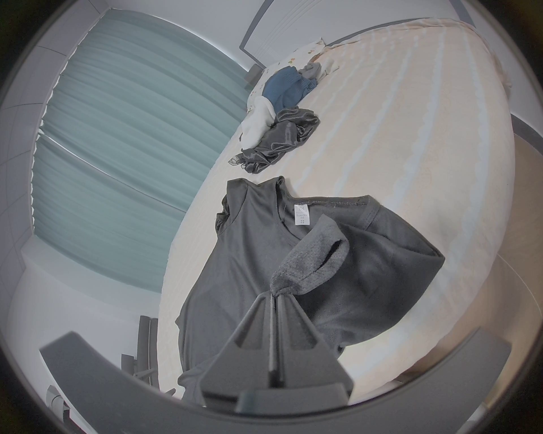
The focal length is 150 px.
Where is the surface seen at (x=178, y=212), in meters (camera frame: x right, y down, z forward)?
(-1.103, -0.060, 1.574)

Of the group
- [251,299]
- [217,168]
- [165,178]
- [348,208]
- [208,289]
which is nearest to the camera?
[348,208]

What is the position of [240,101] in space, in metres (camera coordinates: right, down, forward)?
(-0.337, -1.248, 1.320)

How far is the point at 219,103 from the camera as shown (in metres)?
1.24

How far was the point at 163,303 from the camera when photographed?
2.467 ft

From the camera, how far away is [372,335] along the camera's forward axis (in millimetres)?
84

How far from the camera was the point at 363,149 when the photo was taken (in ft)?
0.57

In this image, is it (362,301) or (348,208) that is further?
(348,208)

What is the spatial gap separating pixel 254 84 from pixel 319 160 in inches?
62.55

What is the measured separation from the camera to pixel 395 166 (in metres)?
0.13

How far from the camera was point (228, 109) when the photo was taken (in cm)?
131.2

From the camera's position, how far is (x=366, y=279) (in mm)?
108

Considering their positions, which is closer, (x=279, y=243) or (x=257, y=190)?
(x=279, y=243)

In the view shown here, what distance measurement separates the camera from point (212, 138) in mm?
1381

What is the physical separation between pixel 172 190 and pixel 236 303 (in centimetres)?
166.1

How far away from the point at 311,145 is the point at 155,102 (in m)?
1.70

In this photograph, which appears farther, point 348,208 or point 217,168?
point 217,168

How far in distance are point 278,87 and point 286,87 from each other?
0.079 feet

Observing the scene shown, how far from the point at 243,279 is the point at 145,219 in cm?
186.1

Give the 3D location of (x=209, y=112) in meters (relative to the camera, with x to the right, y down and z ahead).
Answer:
(-0.641, -1.072, 1.244)

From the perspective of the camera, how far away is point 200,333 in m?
0.28

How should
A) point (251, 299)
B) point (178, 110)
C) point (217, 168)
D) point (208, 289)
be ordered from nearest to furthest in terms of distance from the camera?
point (251, 299) < point (208, 289) < point (217, 168) < point (178, 110)

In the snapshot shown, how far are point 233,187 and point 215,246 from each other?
6.63 inches
